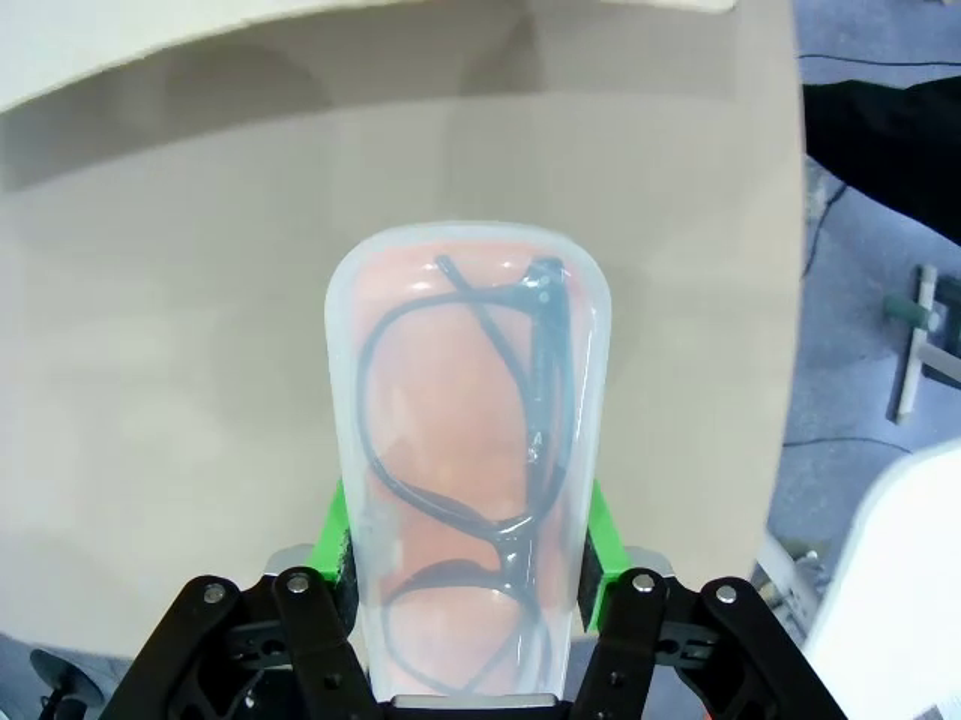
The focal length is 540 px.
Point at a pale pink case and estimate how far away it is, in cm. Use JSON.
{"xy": [452, 362], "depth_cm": 11.0}
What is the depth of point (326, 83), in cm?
19.0
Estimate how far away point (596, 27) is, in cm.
19.0
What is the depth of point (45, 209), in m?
0.19
